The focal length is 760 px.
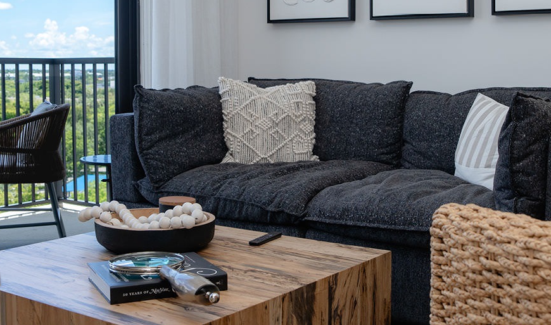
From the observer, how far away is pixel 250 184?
3110 mm

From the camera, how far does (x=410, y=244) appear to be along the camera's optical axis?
263 centimetres

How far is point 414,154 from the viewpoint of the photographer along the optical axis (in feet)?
11.4

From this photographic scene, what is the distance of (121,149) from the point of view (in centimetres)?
350

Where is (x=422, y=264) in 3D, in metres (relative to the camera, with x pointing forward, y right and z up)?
(2.60, 0.51, -0.35)

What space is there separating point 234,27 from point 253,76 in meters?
0.32

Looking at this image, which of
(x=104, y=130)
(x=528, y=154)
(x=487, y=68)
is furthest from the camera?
(x=104, y=130)

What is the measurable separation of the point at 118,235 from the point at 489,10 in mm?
2280

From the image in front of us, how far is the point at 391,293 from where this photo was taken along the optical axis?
2580 millimetres

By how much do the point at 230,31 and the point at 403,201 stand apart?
2.21 m

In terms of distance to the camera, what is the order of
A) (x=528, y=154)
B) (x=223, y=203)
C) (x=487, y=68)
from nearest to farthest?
(x=528, y=154)
(x=223, y=203)
(x=487, y=68)

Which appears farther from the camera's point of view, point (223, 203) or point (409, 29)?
point (409, 29)

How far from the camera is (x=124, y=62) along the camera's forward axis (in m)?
4.37

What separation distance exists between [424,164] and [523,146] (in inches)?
43.3

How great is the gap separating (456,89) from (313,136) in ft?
2.53

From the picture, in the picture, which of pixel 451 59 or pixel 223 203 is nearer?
pixel 223 203

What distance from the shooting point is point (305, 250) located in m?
2.32

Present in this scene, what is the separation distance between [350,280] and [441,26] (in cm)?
207

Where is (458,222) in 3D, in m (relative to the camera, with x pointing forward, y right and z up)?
(1.23, 0.30, -0.10)

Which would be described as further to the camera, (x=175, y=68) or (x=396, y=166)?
(x=175, y=68)

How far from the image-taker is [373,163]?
3.52 meters

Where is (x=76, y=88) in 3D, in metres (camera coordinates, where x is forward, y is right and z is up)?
(4.75, -1.24, 0.46)

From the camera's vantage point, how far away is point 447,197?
8.81 ft
